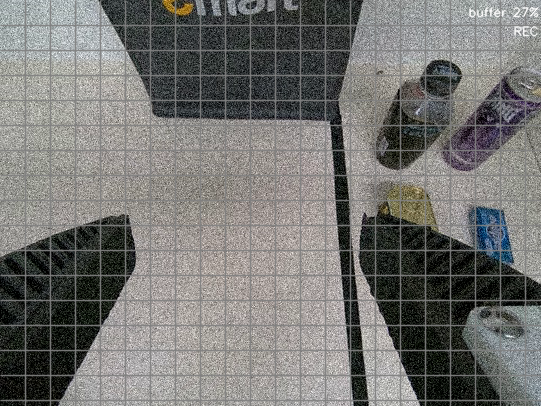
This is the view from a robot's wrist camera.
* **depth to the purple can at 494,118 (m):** 0.40
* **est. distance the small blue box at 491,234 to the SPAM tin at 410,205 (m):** 0.12
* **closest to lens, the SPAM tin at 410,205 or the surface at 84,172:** SPAM tin at 410,205
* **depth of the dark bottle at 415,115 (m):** 0.40
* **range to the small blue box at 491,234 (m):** 0.44
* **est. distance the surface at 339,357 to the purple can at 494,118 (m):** 0.35
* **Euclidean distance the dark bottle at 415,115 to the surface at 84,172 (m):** 0.47
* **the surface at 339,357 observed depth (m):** 0.40
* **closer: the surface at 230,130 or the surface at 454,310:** surface at 454,310
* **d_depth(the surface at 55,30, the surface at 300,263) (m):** 0.09
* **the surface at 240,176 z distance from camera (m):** 0.50
